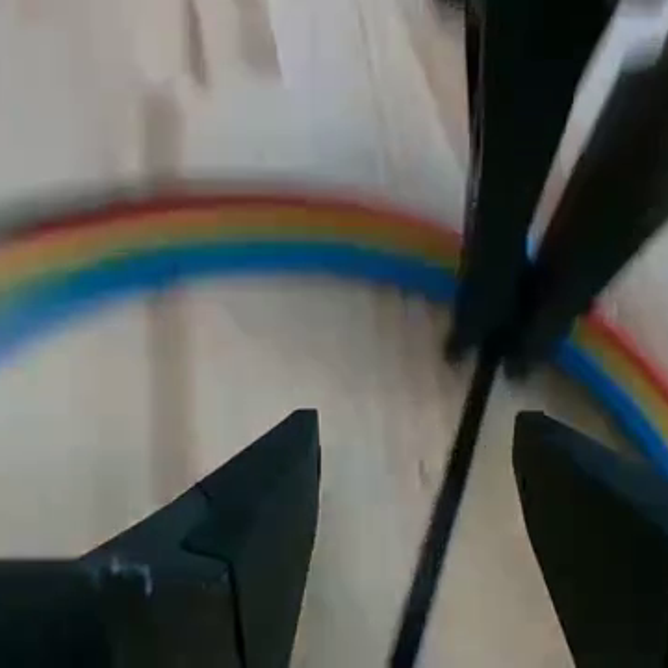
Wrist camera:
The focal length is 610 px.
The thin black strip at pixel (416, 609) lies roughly 0.034 meters from the fingertips.
